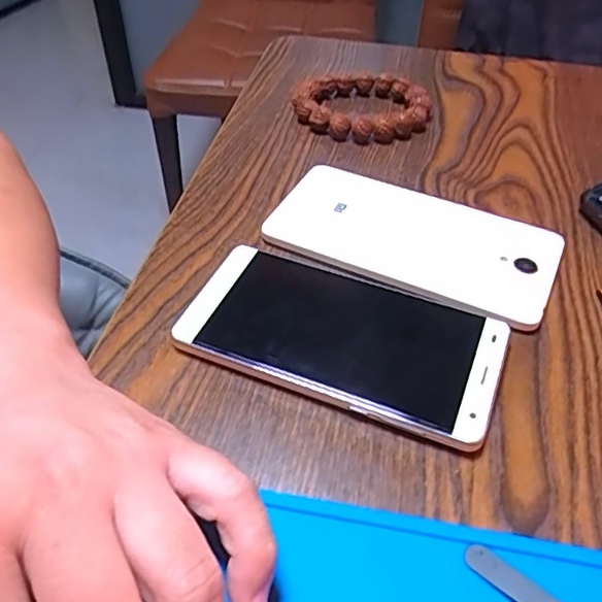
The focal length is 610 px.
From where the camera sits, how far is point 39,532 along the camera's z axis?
6.18 inches

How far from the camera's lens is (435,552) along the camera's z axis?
8.51 inches

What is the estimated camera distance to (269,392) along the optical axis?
267mm

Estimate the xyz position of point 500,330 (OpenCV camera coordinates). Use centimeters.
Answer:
(9.1, 1.3, 27.8)

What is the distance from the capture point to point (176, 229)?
1.121 ft

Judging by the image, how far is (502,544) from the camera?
218 mm

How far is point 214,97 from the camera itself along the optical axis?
1150 millimetres

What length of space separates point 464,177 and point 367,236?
70mm

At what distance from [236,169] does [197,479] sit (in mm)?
241

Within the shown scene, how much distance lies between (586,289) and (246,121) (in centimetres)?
24.2

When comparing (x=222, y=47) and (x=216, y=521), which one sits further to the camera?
(x=222, y=47)

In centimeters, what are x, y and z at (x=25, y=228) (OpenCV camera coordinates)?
(-14.7, -3.9, 32.4)

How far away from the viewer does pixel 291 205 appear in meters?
0.406

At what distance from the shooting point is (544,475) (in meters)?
0.239

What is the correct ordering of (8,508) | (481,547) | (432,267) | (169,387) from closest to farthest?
(8,508), (481,547), (169,387), (432,267)

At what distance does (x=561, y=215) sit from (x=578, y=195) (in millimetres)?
17

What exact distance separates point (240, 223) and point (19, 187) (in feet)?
0.437

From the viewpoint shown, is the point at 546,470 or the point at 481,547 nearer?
the point at 481,547

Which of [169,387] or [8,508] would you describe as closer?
[8,508]

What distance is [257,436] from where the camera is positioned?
25.0 centimetres

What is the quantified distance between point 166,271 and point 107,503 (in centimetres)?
16.5

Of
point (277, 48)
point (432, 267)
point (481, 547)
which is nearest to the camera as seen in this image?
point (481, 547)

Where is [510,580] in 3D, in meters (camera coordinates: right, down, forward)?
(0.072, 0.095, 0.208)
